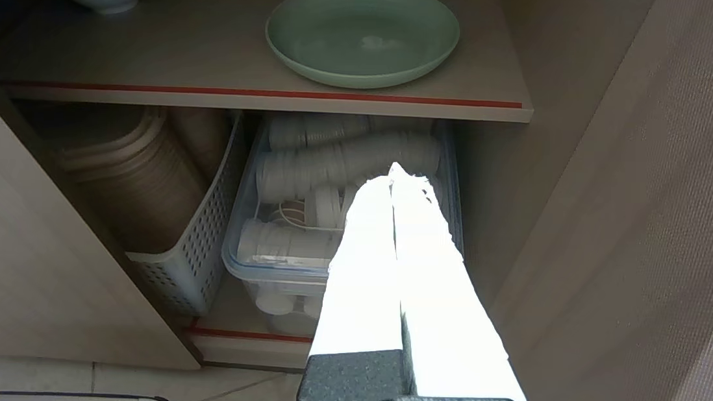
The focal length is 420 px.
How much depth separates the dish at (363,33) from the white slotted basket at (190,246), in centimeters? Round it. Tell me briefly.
Estimated 12 centimetres.
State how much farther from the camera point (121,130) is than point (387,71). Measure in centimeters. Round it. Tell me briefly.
Approximately 7 centimetres.
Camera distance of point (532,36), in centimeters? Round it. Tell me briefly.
Depth: 40 centimetres.
